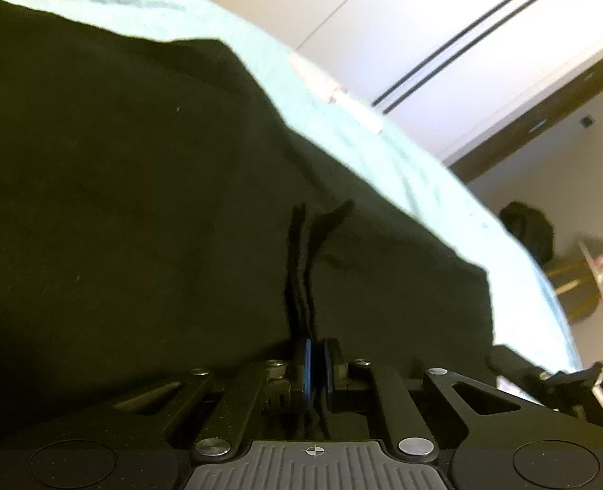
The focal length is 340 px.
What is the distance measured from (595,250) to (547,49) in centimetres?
132.1

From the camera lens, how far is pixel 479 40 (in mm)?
981

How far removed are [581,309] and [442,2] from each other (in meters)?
1.781

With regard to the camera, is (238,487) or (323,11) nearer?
(238,487)

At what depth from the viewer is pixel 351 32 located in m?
1.030

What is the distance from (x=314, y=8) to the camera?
956 millimetres

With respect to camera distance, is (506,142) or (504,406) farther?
(506,142)

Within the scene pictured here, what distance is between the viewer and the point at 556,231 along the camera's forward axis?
1835 millimetres

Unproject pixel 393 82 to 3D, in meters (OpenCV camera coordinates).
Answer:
(0.341, -0.623, 1.187)

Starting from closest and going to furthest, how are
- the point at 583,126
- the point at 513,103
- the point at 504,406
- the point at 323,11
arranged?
the point at 504,406
the point at 323,11
the point at 513,103
the point at 583,126

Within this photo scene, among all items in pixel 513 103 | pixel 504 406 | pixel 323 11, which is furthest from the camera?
pixel 513 103

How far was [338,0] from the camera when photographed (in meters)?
0.932

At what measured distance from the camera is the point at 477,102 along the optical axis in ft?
3.980

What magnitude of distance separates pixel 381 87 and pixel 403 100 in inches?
4.08

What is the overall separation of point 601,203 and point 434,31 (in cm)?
163.7

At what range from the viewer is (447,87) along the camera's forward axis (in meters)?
1.177

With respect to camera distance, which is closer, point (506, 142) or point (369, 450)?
point (369, 450)

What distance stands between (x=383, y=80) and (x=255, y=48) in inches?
39.74

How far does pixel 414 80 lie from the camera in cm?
116.5

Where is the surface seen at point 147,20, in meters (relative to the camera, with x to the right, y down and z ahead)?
(-0.125, -0.184, 0.219)

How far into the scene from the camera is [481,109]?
1237mm

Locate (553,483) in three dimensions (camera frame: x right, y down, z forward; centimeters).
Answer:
(4.5, 4.1, 3.8)

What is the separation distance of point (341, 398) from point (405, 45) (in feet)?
4.185
